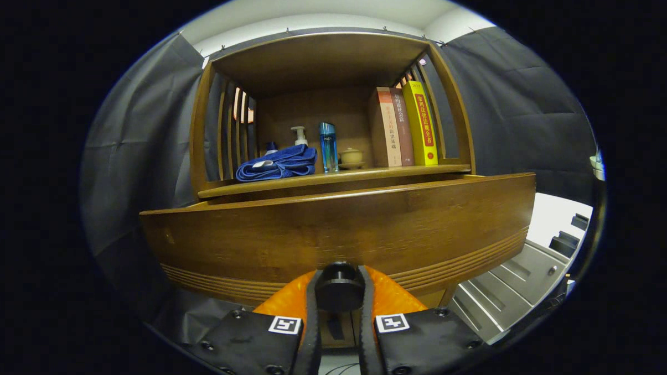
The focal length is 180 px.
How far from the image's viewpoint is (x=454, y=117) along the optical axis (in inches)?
12.48

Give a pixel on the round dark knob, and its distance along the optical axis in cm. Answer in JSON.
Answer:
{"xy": [339, 287], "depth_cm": 10.9}

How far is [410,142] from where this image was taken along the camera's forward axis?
0.49m

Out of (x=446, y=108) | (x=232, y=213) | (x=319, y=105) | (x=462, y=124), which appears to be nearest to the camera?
(x=232, y=213)

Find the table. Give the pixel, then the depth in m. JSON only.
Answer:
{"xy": [332, 179], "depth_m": 0.313}

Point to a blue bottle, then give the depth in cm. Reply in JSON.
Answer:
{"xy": [327, 146], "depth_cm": 62.9}

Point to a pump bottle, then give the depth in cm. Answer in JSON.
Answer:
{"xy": [300, 136], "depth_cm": 64.3}

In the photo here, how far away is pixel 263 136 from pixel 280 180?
0.44 meters

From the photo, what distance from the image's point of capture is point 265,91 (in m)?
0.59

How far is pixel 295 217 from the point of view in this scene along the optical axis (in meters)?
0.14

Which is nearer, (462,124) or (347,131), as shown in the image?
(462,124)

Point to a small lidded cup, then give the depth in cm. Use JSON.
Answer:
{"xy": [351, 156], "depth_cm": 59.4}

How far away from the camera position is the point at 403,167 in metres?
0.35

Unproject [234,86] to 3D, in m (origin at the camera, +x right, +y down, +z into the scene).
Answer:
(-0.328, -0.393, 0.441)

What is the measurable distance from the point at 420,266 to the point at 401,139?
437mm

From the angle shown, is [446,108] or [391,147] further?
[446,108]

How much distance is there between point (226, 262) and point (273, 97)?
2.444 ft

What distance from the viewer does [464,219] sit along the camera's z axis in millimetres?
145

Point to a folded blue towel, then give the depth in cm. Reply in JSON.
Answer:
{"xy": [277, 163], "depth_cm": 40.8}

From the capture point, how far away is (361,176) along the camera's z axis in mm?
310

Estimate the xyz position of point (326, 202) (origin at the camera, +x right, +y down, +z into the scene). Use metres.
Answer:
(-0.005, 0.013, 0.140)

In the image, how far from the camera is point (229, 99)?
0.43 metres

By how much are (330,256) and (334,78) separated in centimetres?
68.4
